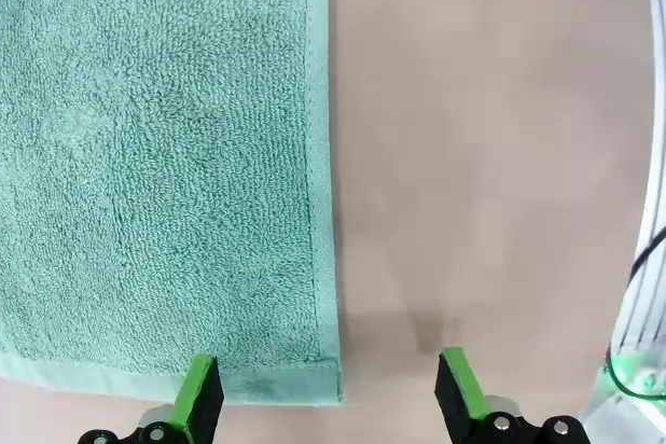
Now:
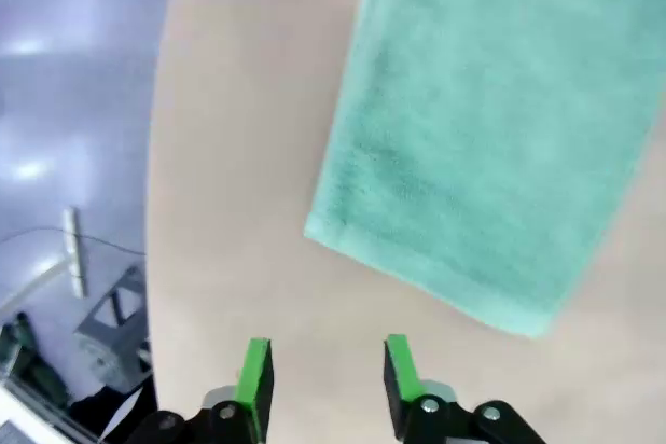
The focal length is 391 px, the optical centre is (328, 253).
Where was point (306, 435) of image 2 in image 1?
out of view
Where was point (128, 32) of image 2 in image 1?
out of view
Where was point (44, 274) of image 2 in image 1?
out of view
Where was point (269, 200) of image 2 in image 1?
out of view
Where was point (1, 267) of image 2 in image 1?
out of view
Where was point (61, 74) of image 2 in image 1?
out of view
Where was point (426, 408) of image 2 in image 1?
on the gripper
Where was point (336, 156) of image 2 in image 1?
out of view
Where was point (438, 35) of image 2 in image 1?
out of view
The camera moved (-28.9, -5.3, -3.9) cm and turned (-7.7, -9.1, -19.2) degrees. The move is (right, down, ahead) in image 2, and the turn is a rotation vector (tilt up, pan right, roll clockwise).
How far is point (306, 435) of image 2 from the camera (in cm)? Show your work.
In image 1: out of view, so can't triangulate
Depth ≈ 34.4 cm
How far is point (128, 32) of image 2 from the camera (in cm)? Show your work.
In image 1: out of view, so can't triangulate
Depth ≈ 110.8 cm
